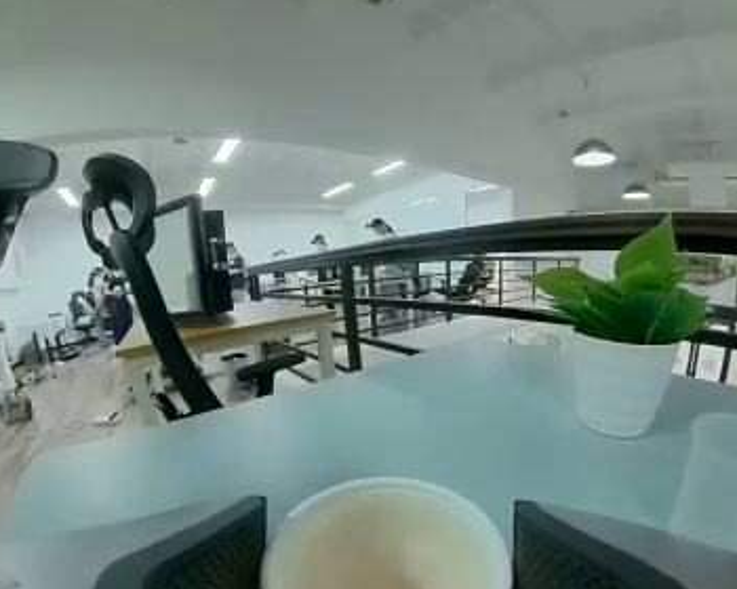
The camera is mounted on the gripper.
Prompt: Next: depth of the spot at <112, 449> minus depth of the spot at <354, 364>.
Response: -1175 mm

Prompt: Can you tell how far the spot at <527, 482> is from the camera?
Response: 210 mm

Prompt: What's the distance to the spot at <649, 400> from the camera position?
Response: 225 mm

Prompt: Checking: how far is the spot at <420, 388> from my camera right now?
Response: 437 mm

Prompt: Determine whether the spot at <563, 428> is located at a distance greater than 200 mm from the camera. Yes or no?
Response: Yes

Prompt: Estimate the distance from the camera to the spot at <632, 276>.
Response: 227 mm

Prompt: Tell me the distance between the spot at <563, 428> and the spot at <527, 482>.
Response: 108 mm

